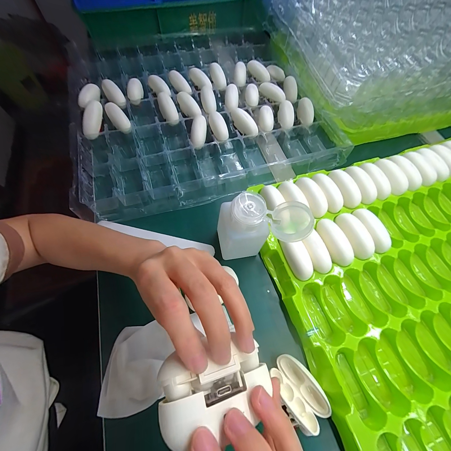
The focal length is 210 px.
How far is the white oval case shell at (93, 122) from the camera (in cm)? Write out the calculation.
Edge pixels: (95, 100), (89, 139)
True span ≈ 6.9 cm
Apparent span = √((95 − 89)² + (139 − 100)²) = 39 px
Distance = focal length × true span / apparent span = 210 × 6.9 / 39 = 37.2 cm
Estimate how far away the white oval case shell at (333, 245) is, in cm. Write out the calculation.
Edge pixels: (323, 218), (347, 265)
True span ≈ 7.1 cm
Apparent span = √((347 − 323)² + (265 − 218)²) = 53 px
Distance = focal length × true span / apparent span = 210 × 7.1 / 53 = 28.1 cm
